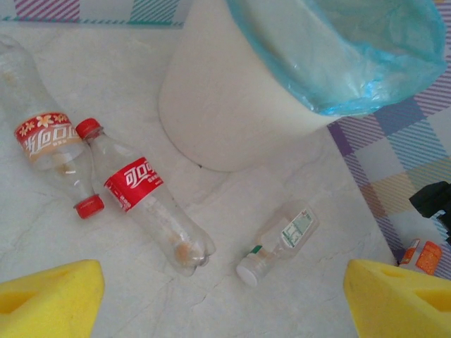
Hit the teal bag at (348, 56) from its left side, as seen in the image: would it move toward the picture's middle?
No.

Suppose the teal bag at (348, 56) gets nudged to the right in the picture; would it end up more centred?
No.

